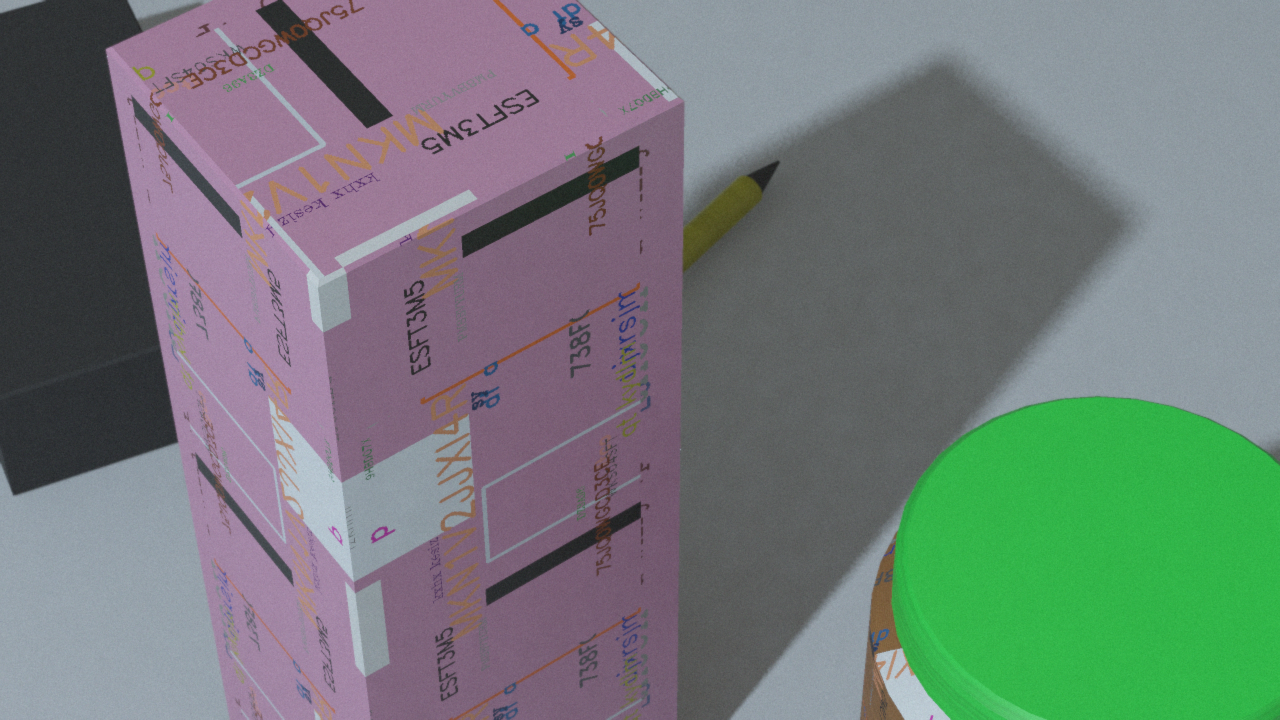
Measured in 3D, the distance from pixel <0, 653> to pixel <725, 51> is 10.6 inches.
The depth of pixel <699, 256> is 30.7 inches.
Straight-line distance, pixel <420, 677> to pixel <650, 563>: 2.2 inches.
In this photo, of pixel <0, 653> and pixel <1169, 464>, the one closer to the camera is pixel <1169, 464>.
